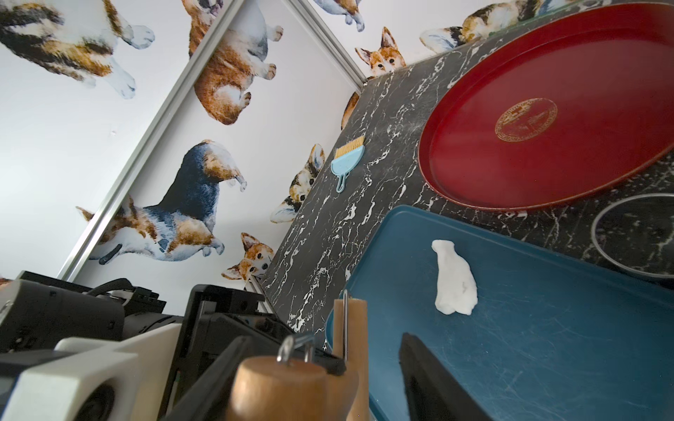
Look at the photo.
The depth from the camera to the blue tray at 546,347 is 23.0 cm.
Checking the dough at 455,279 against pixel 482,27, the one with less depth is the dough at 455,279.
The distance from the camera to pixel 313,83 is 76.3 cm.
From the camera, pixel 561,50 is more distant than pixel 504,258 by 6.4 cm.
